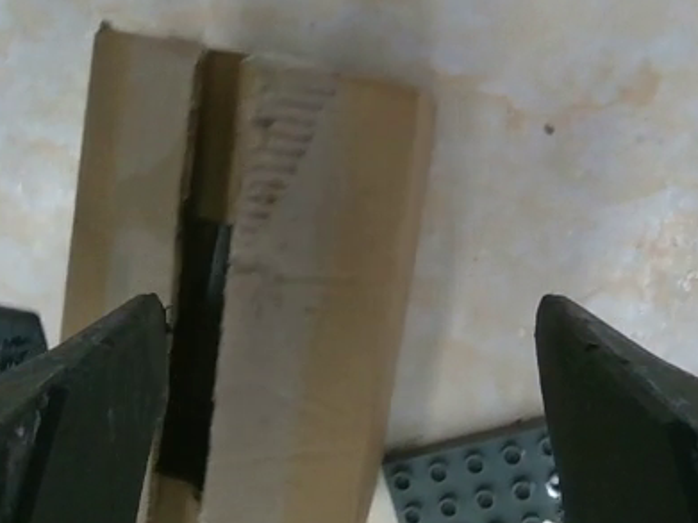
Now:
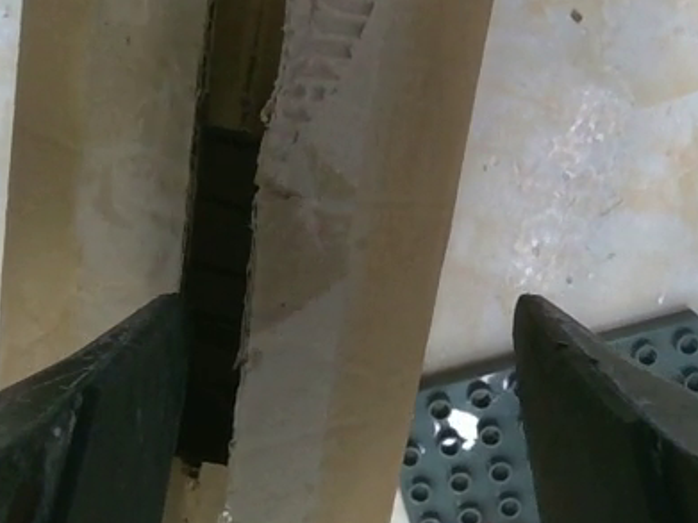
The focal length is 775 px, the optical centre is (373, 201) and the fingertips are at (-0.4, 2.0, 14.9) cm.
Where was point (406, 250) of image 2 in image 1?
[352, 317]
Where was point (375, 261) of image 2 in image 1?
[324, 324]
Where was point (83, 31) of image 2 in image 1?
[114, 155]
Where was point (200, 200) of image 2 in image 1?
[185, 276]
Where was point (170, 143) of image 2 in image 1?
[162, 233]
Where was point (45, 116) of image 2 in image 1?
[92, 215]
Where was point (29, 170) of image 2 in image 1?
[81, 256]
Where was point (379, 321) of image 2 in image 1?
[329, 370]
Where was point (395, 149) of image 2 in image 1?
[339, 239]
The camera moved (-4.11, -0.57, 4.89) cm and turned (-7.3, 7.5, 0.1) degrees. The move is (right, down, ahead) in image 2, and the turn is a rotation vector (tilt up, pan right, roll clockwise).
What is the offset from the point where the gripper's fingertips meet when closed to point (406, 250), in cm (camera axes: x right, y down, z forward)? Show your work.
Same point in image 1: (352, 317)
Lens distortion: small
With the camera's turn undone = (352, 317) rotated by (7.3, -7.5, -0.1) degrees = (250, 218)
Shift in x = 250 - 406 = -156 px
Pixels from centre = 250 - 373 = -123 px
Depth = (focal length * move right - pixels from centre * move ahead) / shift = (775 * (-4.11) - (-123) * 4.89) / (-156) = (-3185.25 - (-601.47)) / (-156) = -2583.78 / (-156) = 16.6 cm
Right of the camera = (x - centre x) * depth / focal length = (406 - 373) * 16.6 / 775 = 0.7 cm
Down from the camera = (y - centre y) * depth / focal length = (250 - 201) * 16.6 / 775 = 1.0 cm
From the fingertips = (right, down, depth) - fingertips = (0.7, 1.0, 16.6) - (-0.4, 2.0, 14.9) = (1.1, -1.0, 1.7) cm
Between the fingers? no
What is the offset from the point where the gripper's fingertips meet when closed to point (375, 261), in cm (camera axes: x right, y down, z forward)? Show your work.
Same point in image 1: (324, 324)
Lens distortion: small
With the camera's turn undone = (324, 324) rotated by (7.3, -7.5, -0.1) degrees = (222, 226)
Shift in x = 222 - 375 = -153 px
Pixels from centre = 222 - 373 = -151 px
Depth = (focal length * move right - pixels from centre * move ahead) / shift = (775 * (-4.11) - (-151) * 4.89) / (-153) = (-3185.25 - (-738.39)) / (-153) = -2446.86 / (-153) = 16.0 cm
Right of the camera = (x - centre x) * depth / focal length = (375 - 373) * 16.0 / 775 = 0.0 cm
Down from the camera = (y - centre y) * depth / focal length = (261 - 201) * 16.0 / 775 = 1.2 cm
From the fingertips = (right, down, depth) - fingertips = (0.0, 1.2, 16.0) - (-0.4, 2.0, 14.9) = (0.4, -0.8, 1.1) cm
Between the fingers? maybe
